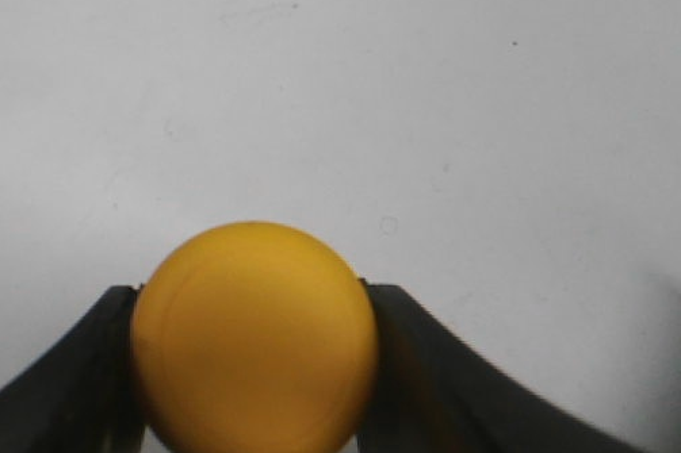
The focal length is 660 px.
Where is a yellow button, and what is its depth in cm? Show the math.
Pixel: (255, 334)
Edges: (134, 367), (375, 337)
Apparent size = sqrt((375 - 134)^2 + (367 - 337)^2) = 243 px
True size: about 3.8 cm
Distance = focal length * true size / apparent size = 660 * 3.8 / 243 = 10.3 cm
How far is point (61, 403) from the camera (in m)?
0.078
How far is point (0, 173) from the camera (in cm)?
19.0
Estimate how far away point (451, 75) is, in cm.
21.7
